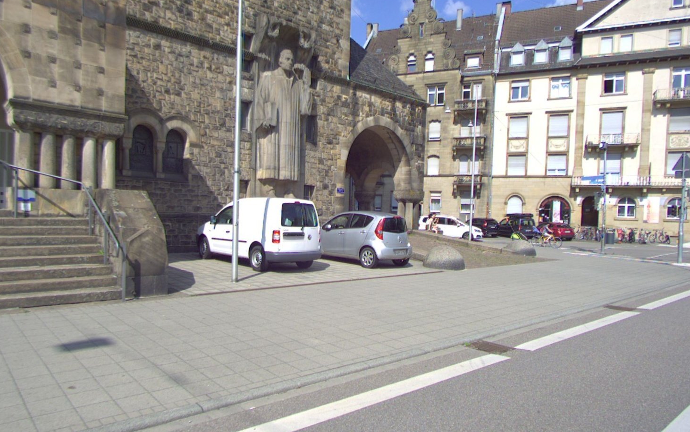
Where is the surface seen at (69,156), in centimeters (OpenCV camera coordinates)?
(-576, -120, 937)

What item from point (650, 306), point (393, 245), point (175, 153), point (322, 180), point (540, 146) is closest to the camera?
point (650, 306)

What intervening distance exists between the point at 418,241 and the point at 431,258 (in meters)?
5.92

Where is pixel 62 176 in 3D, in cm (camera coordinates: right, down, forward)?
(-545, -74, 865)

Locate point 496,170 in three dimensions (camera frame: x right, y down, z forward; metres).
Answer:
(14.90, -4.30, 48.00)

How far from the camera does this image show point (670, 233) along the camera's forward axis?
39.4 metres

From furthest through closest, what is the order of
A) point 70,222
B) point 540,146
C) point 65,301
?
point 540,146, point 70,222, point 65,301

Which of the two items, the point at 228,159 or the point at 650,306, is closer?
the point at 650,306

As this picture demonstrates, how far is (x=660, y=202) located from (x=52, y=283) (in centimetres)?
4808

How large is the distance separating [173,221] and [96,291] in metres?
7.35

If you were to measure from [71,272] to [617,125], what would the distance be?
157 feet

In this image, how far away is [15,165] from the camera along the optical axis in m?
8.40

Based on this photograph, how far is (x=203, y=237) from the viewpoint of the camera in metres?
13.5

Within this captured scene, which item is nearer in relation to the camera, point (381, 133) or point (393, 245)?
point (393, 245)

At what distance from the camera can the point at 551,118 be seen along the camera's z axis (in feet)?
152

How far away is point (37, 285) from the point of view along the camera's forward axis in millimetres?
7000

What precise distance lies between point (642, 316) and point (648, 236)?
3585 centimetres

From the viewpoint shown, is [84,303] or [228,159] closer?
[84,303]

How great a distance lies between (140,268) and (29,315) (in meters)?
1.94

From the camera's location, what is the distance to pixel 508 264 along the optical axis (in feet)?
51.9

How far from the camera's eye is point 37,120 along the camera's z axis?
8.87 m

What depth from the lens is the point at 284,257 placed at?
1130 centimetres

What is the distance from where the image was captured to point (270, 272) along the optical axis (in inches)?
443
